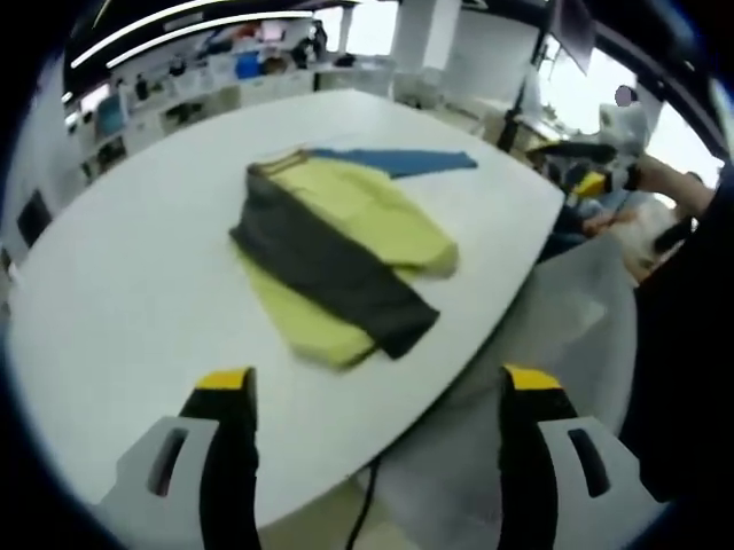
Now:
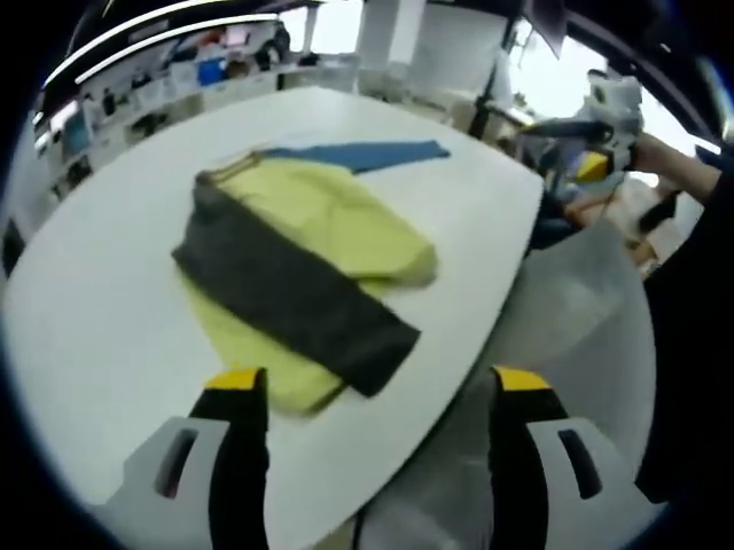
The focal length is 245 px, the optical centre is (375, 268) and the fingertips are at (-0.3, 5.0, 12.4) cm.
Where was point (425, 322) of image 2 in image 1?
[444, 305]
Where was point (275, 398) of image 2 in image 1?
[317, 353]
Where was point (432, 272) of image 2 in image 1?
[454, 266]
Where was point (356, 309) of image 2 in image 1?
[389, 290]
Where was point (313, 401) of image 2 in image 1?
[349, 357]
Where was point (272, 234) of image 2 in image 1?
[321, 224]
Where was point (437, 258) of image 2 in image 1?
[459, 255]
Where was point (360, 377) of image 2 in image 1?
[389, 343]
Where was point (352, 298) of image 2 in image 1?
[387, 281]
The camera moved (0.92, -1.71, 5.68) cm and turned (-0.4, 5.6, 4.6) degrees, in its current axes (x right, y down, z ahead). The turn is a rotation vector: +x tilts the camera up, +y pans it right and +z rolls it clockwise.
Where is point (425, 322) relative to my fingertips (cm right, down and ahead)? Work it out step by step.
Same point in image 1: (444, 305)
Lens distortion: small
Corrected for the turn = (444, 305) rotated by (0.4, -5.6, -4.6) degrees = (421, 298)
Parallax in y = 298 - 322 = -24 px
Pixels from centre = 298 - 268 = 30 px
Depth = (focal length · move down - pixels from centre · move ahead) / parallax = (245 · (-1.71) - 30 · 5.68) / (-24) = (-418.95 - 170.4) / (-24) = -589.35 / (-24) = 24.6 cm
Right of the camera ≈ 5.1 cm
Down from the camera ≈ 5.6 cm
From the fingertips = (right, down, depth) - fingertips = (5.1, 5.6, 24.6) - (-0.3, 5.0, 12.4) = (5.4, 0.6, 12.2) cm
If I closed now, would that point be between the fingertips? no
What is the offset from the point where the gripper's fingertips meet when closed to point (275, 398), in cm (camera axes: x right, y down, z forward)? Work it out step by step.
Same point in image 1: (317, 353)
Lens distortion: too large to triangulate
Depth ≈ 16.1 cm
Right of the camera ≈ -7.9 cm
Down from the camera ≈ 10.3 cm
From the fingertips = (right, down, depth) - fingertips = (-7.9, 10.3, 16.1) - (-0.3, 5.0, 12.4) = (-7.6, 5.3, 3.7) cm
If I closed now, would that point be between the fingertips? no
